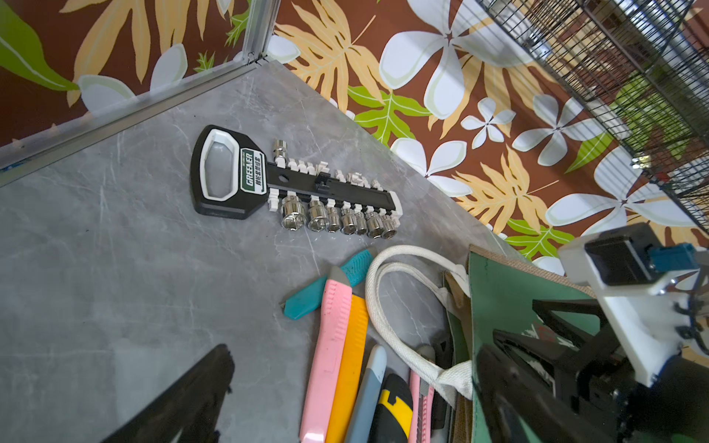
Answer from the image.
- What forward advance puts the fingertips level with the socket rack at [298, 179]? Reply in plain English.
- The approach depth from the fingertips to the socket rack at [298, 179] is about 27.7 centimetres.
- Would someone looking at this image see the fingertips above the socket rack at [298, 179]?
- No.
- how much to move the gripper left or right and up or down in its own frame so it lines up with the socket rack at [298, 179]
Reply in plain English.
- To line the gripper up with the socket rack at [298, 179] in its own frame, it should move 7.7 centimetres left and 2.5 centimetres down.
